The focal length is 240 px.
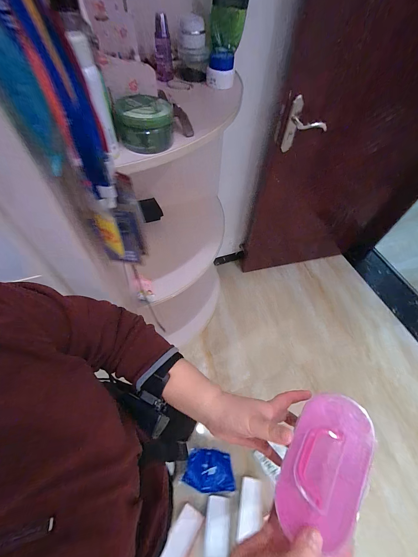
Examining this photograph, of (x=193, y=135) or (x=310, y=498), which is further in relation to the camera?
(x=193, y=135)

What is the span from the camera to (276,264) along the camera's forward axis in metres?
1.762

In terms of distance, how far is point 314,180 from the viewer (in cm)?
133.2

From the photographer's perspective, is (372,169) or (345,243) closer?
(372,169)

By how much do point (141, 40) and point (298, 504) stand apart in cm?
95.9

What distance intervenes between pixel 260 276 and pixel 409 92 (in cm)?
114.5

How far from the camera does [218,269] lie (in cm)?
172.1

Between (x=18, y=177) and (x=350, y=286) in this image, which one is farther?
(x=350, y=286)

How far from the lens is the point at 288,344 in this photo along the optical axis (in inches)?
58.68

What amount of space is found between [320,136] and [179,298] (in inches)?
45.27

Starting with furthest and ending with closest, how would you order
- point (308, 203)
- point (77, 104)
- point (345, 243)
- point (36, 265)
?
point (345, 243) > point (308, 203) > point (36, 265) > point (77, 104)

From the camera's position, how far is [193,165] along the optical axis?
3.233 feet

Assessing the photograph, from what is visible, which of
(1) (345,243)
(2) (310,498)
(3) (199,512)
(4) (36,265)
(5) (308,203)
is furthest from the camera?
(1) (345,243)

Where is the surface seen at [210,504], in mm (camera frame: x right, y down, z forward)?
(5, 954, 1010)

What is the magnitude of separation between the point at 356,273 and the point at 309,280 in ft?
1.151

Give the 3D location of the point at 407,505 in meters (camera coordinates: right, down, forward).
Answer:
(0.882, 1.011, 1.065)

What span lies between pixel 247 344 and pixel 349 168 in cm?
113.0

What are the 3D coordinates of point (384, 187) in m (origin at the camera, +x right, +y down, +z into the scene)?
(0.991, -0.511, 1.351)

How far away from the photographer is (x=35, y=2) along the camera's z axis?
21.1cm

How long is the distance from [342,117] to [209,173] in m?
0.611

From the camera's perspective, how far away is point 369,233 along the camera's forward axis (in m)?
1.614

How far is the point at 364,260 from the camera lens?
1840 mm

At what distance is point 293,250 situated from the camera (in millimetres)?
1709
